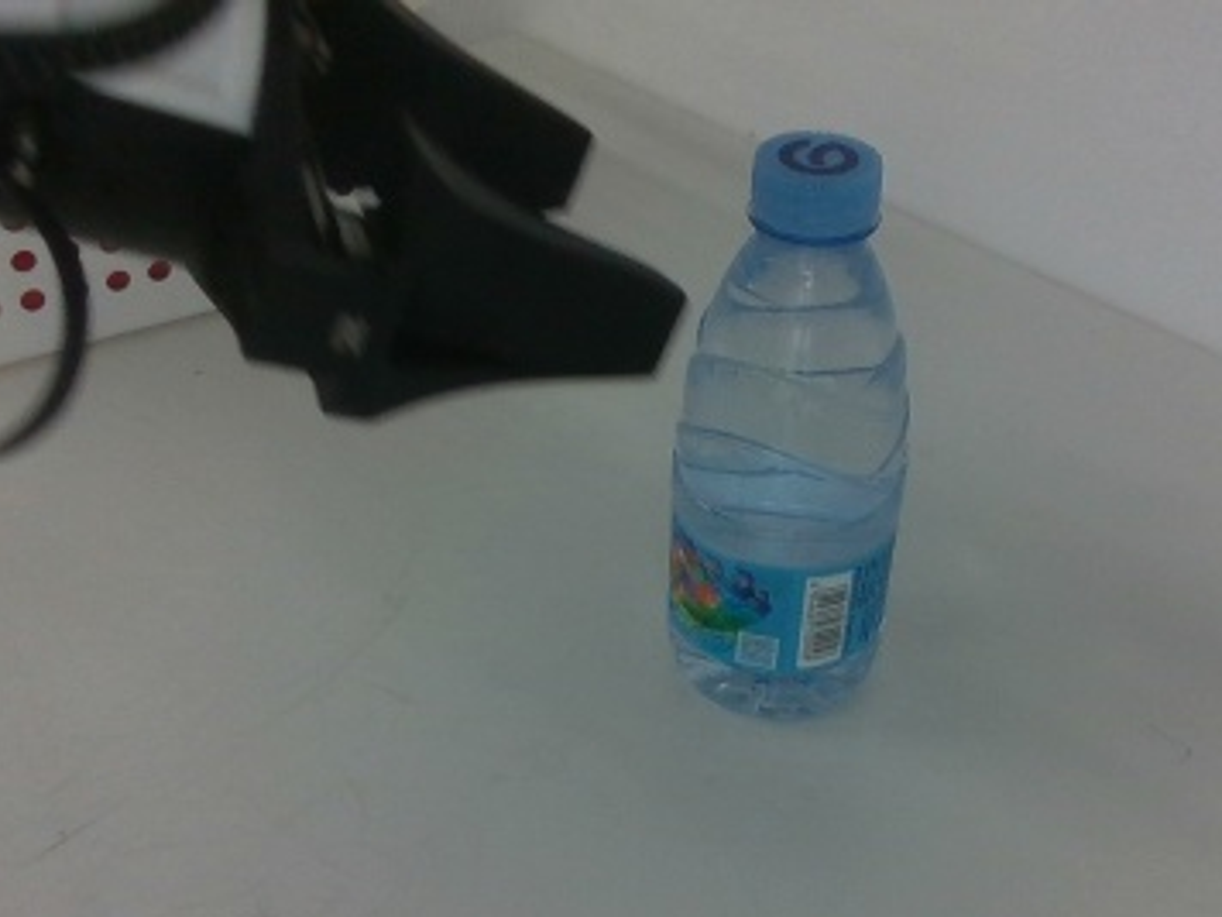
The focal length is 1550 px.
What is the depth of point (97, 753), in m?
0.44
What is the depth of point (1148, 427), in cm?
58.4
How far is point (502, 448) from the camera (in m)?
0.56
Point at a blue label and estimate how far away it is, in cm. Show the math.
Position in the image: (787, 613)
Endpoints: (672, 595), (884, 612)
Size in pixels = sqrt((884 - 672)^2 + (612 - 595)^2) = 213 px
Physical size: about 6.0 cm
Distance from the camera = focal length * physical size / size in pixels = 1550 * 6.0 / 213 = 43.7 cm
